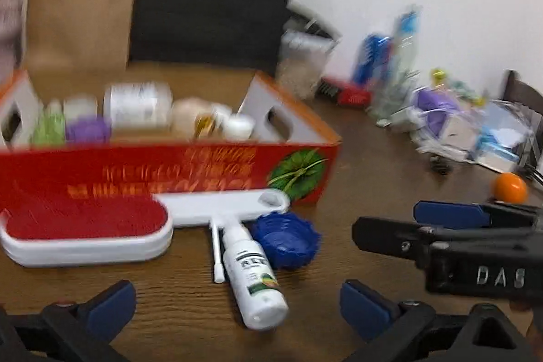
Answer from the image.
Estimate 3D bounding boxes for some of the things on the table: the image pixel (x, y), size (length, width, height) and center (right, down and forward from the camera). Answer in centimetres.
white bottle: [261, 306], [8.2, 2.6, 2.9], [-1.8, 6.5, 22.6] cm

